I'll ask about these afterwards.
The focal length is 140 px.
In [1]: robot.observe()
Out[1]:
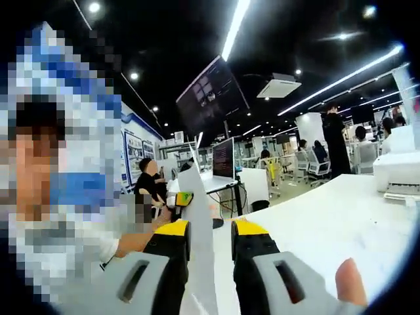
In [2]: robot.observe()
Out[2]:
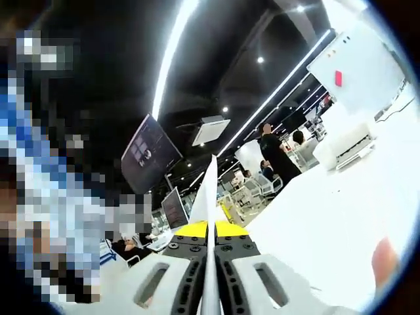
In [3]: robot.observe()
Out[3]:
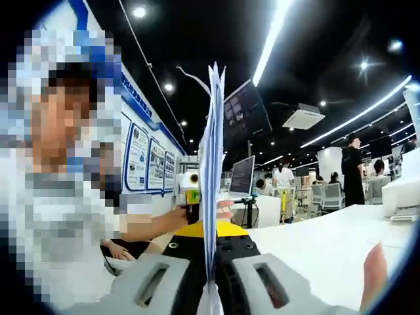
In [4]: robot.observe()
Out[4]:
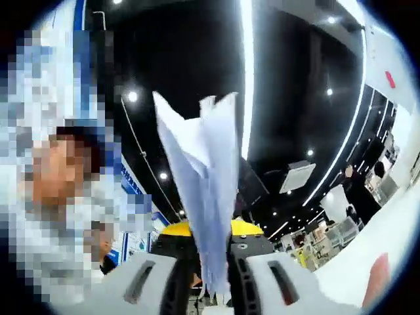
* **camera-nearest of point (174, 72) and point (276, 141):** Point (174, 72).
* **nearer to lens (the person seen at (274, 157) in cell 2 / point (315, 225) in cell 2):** Point (315, 225) in cell 2.
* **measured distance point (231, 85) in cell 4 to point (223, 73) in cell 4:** 0.2 m.
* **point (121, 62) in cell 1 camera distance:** 1.6 m.
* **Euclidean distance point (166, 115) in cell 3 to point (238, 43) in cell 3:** 2.7 m.
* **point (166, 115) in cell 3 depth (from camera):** 3.6 m.
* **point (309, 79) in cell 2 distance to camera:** 3.7 m.
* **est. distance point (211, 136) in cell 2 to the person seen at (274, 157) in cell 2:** 2.1 m.
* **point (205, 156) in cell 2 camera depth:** 5.3 m.
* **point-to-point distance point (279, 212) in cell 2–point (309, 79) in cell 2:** 5.8 m.
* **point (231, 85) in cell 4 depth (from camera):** 1.8 m.
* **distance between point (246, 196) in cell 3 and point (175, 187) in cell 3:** 4.0 m.
